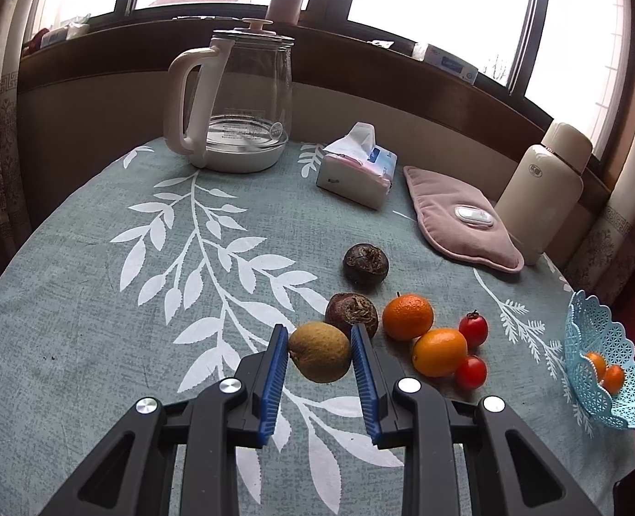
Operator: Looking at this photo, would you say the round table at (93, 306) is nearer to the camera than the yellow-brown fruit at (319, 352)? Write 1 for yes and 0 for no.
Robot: 0
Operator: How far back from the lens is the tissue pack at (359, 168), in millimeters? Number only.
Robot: 338
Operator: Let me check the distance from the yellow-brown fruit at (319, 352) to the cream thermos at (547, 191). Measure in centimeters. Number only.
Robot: 42.9
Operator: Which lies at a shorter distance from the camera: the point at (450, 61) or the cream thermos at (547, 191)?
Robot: cream thermos at (547, 191)
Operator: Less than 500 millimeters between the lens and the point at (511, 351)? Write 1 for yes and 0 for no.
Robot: 1
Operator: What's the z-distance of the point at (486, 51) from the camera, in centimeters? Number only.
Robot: 49.8
